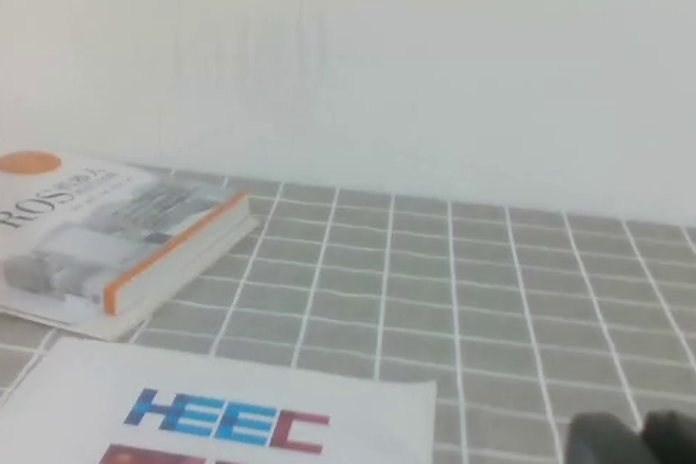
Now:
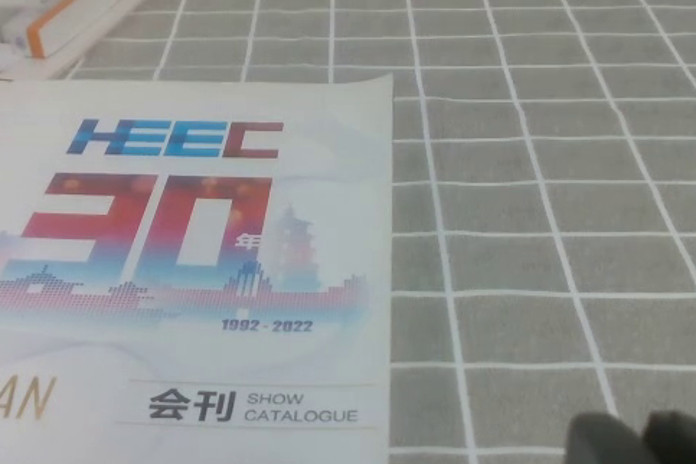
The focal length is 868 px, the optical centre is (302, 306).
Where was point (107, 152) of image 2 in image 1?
[161, 426]
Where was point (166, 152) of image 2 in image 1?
[216, 433]
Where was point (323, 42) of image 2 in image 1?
[372, 330]
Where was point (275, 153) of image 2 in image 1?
[319, 449]
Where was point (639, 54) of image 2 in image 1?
[670, 384]
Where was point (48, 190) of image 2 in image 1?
[101, 463]
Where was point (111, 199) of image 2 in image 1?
out of view
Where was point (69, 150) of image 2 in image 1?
[127, 420]
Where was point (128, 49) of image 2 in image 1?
[192, 314]
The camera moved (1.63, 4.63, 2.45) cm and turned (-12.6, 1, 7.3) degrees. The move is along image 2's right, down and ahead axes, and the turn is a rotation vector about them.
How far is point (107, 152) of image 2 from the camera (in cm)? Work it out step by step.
In image 1: (161, 426)
Lens distortion: small
Corrected for the turn = (161, 426) rotated by (12.6, -1, -7.3) degrees = (151, 253)
Disparity in y = 253 - 152 = 101 px
Pixels from centre = 253 - 306 = -53 px
Depth = (focal length * move down - pixels from centre * move ahead) / disparity = (868 * 4.63 - (-53) * 2.45) / 101 = (4018.84 - (-129.85)) / 101 = 4148.69 / 101 = 41.1 cm
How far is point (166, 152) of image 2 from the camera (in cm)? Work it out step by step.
In image 1: (216, 433)
Lens distortion: small
Corrected for the turn = (216, 433) rotated by (12.6, -1, -7.3) degrees = (206, 252)
Disparity in y = 252 - 152 = 100 px
Pixels from centre = 252 - 306 = -54 px
Depth = (focal length * move down - pixels from centre * move ahead) / disparity = (868 * 4.63 - (-54) * 2.45) / 100 = (4018.84 - (-132.3)) / 100 = 4151.14 / 100 = 41.5 cm
